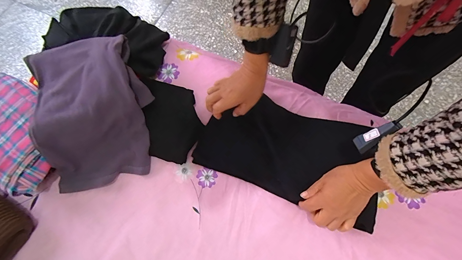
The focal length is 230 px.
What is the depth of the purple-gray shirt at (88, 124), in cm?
52.1
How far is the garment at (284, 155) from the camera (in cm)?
50.9
